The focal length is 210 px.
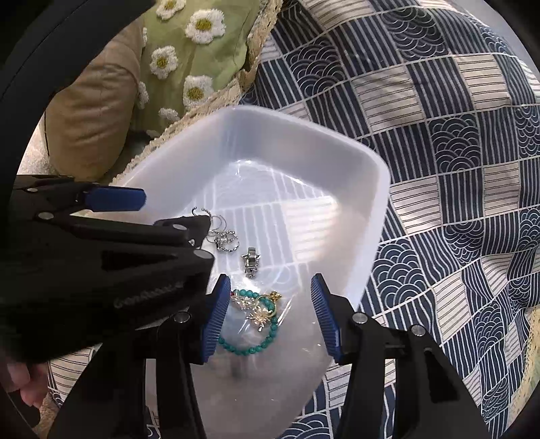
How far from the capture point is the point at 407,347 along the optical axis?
0.187 ft

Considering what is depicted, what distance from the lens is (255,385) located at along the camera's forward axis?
0.436 feet

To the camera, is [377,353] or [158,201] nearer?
[377,353]

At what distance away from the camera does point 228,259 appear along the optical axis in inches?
7.68

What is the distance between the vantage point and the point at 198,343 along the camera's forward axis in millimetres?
63

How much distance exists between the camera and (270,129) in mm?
233

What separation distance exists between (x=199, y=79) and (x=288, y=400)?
0.942ft

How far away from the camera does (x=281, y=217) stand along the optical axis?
0.225 m

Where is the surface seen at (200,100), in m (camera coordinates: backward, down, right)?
(-0.200, -0.143, -0.079)

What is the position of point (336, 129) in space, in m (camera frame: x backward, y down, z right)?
(-0.238, -0.122, 0.087)

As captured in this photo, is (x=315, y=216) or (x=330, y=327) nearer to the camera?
(x=330, y=327)

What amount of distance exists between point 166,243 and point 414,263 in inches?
9.74

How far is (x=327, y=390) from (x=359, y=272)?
11.1 cm

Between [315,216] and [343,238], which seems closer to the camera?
[343,238]

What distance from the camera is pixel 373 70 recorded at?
17.0 centimetres

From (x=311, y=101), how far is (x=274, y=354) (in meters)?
0.291

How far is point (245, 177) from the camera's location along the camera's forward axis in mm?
256
